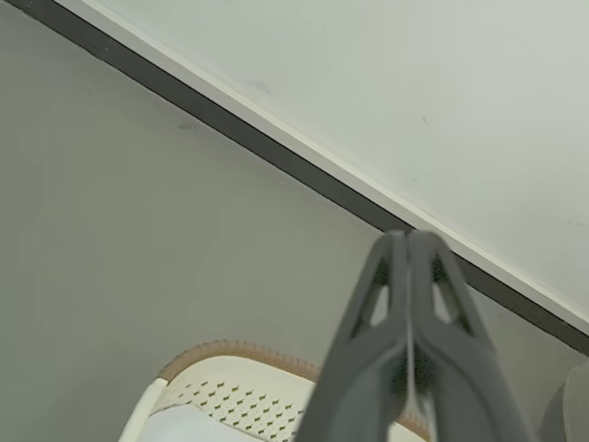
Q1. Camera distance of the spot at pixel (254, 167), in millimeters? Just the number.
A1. 811

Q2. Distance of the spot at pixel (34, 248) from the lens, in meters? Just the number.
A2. 0.596

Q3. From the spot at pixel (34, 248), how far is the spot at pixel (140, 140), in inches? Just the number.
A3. 7.9

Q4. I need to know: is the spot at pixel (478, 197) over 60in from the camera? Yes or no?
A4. No.

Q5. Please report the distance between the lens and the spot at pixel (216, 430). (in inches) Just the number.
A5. 20.3

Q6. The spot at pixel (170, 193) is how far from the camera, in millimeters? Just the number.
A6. 714

